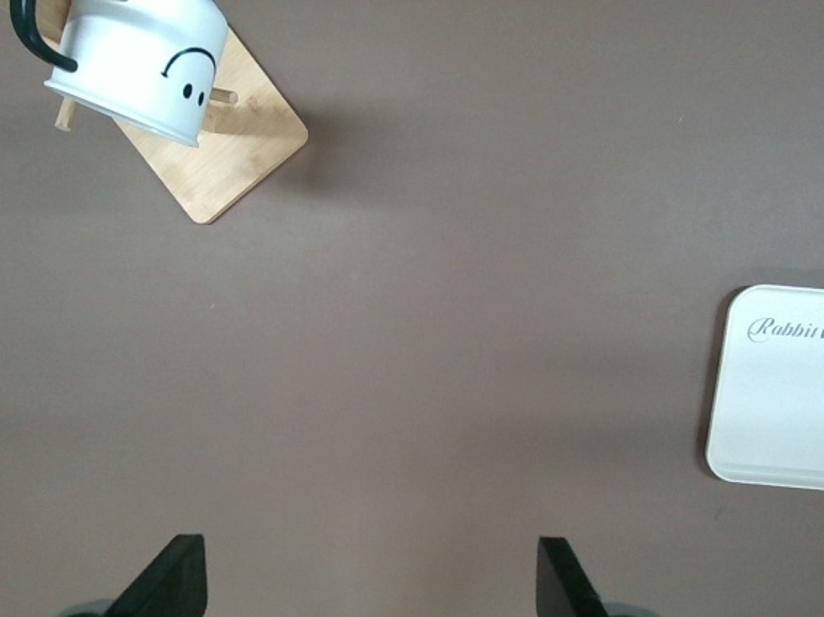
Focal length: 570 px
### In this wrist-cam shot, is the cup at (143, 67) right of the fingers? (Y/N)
N.

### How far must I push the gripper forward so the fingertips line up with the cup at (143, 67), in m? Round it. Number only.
0.19

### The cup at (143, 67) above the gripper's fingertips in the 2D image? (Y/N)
Y.

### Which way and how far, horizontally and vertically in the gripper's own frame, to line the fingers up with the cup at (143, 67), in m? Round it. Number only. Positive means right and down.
-0.15, -0.22

